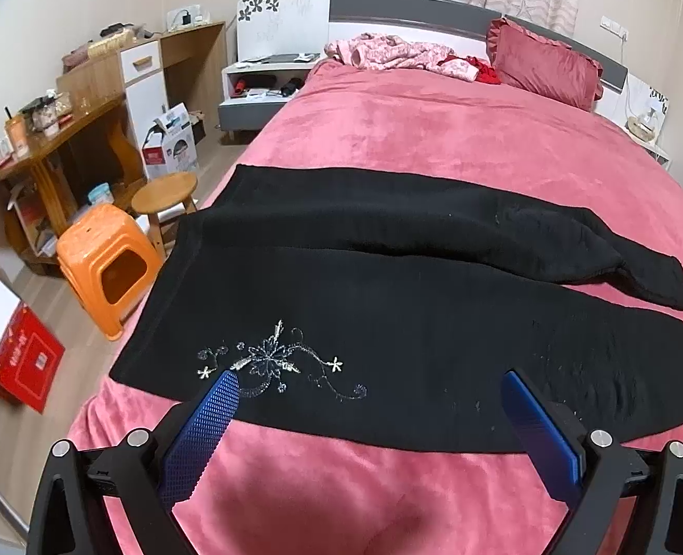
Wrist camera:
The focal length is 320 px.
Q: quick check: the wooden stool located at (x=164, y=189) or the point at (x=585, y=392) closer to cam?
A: The point at (x=585, y=392)
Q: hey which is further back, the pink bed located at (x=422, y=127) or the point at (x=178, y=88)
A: The point at (x=178, y=88)
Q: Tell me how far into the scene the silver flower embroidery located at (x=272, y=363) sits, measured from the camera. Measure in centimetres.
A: Around 26.2 centimetres
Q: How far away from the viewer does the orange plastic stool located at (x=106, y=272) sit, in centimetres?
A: Around 75.3 centimetres
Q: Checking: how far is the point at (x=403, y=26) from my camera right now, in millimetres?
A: Around 1282 millimetres
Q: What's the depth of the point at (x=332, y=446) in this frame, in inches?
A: Around 8.7 inches
